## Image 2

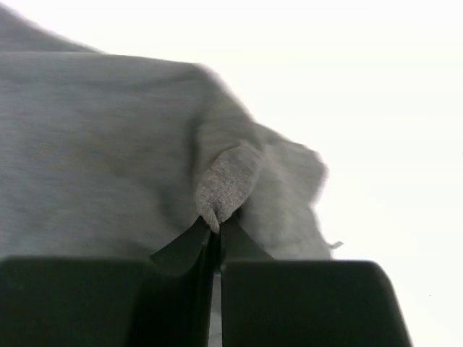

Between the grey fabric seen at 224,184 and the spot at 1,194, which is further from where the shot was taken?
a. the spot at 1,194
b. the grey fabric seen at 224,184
a. the spot at 1,194
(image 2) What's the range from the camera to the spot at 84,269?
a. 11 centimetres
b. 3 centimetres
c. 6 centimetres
b. 3 centimetres
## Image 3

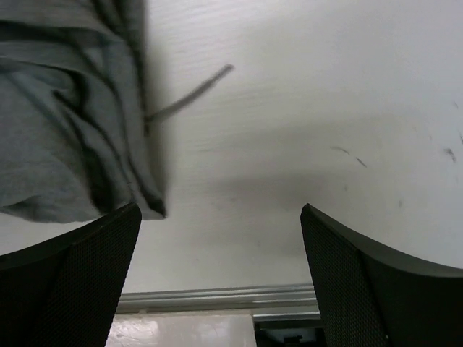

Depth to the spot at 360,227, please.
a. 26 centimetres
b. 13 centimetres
a. 26 centimetres
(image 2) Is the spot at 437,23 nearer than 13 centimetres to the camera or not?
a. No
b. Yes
a. No
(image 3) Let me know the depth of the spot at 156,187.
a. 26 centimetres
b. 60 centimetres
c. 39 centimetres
a. 26 centimetres
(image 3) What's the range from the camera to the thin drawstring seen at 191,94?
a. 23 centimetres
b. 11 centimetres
a. 23 centimetres
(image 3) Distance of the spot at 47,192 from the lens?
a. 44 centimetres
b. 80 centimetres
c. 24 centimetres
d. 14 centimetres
c. 24 centimetres
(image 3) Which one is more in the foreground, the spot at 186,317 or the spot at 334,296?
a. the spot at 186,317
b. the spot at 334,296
b. the spot at 334,296
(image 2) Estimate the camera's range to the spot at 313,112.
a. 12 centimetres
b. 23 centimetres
b. 23 centimetres
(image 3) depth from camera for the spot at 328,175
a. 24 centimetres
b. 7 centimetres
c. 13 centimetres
a. 24 centimetres
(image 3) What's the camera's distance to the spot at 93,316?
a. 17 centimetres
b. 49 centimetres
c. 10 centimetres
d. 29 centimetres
c. 10 centimetres
